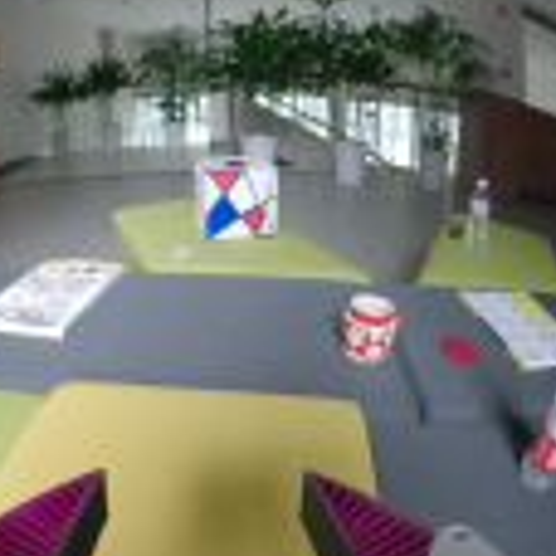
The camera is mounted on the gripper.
Query: What's the camera's distance to the spot at <475, 348>?
Result: Roughly 77.2 cm
Query: Camera distance of the small bottle at <475, 212>?
Result: Roughly 130.8 cm
Query: Is the booklet at <51, 295> in excess of 50 cm from the lens?
Result: Yes
Query: Is the spot at <480, 95> nearer to the point the photo was taken from than the spot at <529, 514>?
Result: No
Query: Find the real distance, not the image one, between the booklet at <51, 295> and the small bottle at <475, 212>.
Result: Roughly 127.8 cm
Query: Guess how far the spot at <114, 343> is from the lens.
Result: Roughly 71.6 cm
Query: How much distance lies between the spot at <490, 251> and the spot at <431, 187>, point to point?
Result: Roughly 333.5 cm
Query: Work out how far the spot at <490, 251> is from the camera's viewpoint.
Result: Roughly 134.5 cm
